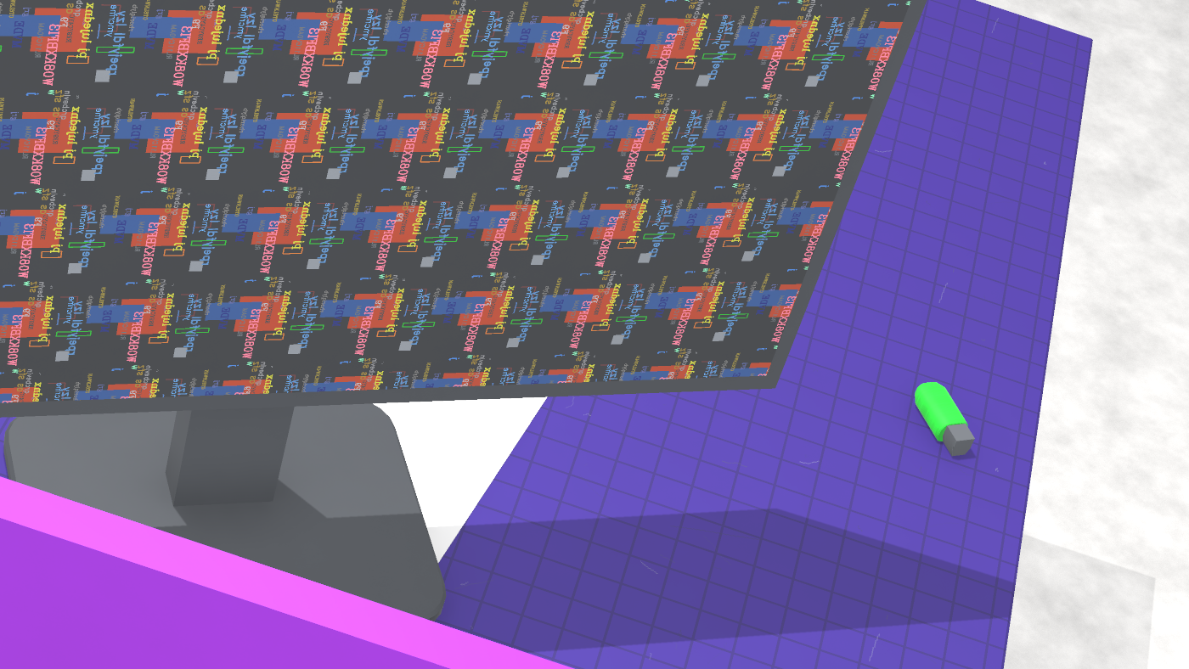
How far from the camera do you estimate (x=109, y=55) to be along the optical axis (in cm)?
121.5

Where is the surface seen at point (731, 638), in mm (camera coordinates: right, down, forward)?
(76, 168, 1495)

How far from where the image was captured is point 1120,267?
316.6 cm

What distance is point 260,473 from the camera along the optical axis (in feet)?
4.776

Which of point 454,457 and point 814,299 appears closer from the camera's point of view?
point 454,457

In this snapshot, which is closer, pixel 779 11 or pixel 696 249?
pixel 779 11

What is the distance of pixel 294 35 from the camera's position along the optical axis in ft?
4.058

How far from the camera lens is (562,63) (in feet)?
4.248

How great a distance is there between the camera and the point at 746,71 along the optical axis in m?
1.333

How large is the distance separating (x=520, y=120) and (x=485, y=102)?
2.3 centimetres

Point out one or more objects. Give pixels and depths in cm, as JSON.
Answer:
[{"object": "plug", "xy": [943, 418], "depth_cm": 164.8}]

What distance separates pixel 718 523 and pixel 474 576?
0.159 metres

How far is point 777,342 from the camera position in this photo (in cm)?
148.3

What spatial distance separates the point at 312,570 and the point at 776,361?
280 millimetres

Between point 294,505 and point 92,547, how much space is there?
449 mm

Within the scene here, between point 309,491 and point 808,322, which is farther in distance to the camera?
point 808,322

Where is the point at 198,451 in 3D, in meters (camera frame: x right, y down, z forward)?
(-0.209, 0.062, 1.430)

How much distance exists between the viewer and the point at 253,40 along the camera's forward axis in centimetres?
123.2
